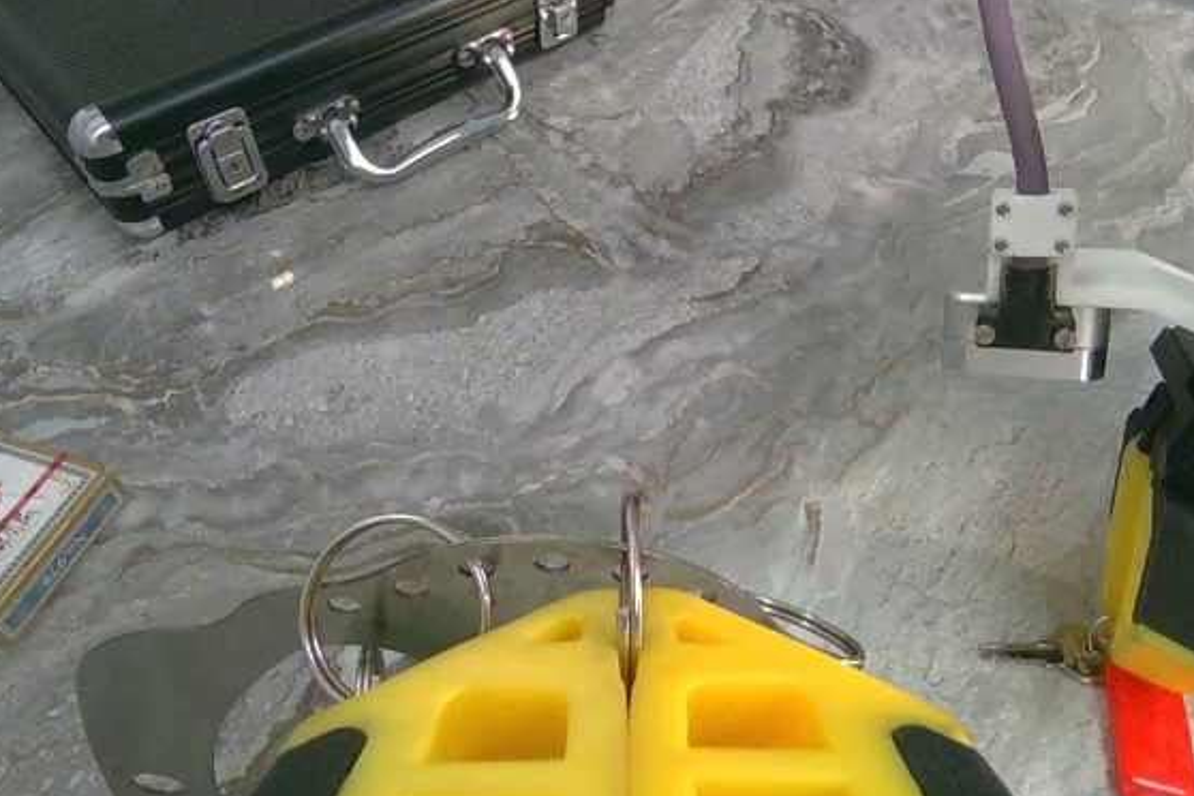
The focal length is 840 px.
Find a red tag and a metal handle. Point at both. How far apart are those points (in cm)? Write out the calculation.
Red tag: at (1150, 726), depth ≈ 23.4 cm
Metal handle: at (337, 120), depth ≈ 39.3 cm
Gap across the image ≈ 35.1 cm
Depth gap = 39.3 - 23.4 = 15.9 cm
Total distance = √(gap across the image² + depth gap²) = √(35.1² + 15.9²) = 38.5 cm
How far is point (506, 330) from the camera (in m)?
0.34
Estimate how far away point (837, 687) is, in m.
0.07
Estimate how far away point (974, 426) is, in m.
0.31
